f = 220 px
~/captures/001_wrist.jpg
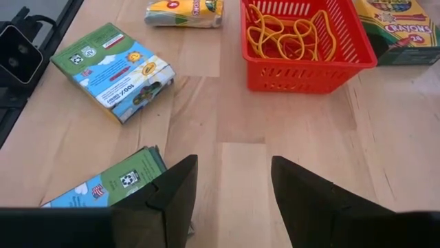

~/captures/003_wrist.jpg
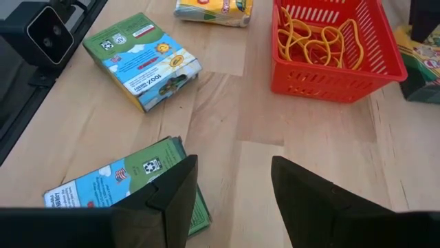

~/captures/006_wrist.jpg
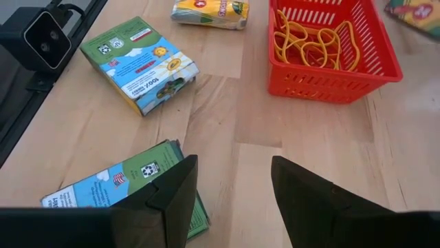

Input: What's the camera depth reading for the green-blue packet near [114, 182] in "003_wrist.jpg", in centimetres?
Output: 16.0 cm
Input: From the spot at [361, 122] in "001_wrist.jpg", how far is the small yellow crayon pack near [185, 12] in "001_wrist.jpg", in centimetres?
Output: 23.0 cm
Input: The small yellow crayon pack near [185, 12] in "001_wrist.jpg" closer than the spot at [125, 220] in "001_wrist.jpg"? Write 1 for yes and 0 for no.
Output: 0
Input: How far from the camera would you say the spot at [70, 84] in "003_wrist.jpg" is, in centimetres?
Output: 23.3 cm
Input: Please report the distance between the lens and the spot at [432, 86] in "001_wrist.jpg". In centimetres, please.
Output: 25.0 cm
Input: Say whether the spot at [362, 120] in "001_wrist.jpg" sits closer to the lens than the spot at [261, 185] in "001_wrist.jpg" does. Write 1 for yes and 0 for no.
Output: 0
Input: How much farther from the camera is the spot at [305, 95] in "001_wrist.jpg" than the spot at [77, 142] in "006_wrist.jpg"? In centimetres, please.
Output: 3.5 cm
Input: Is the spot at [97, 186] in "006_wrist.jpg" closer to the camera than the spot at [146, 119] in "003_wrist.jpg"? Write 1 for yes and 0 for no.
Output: 1
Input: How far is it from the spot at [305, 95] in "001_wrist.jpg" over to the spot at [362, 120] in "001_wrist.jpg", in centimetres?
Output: 6.2 cm
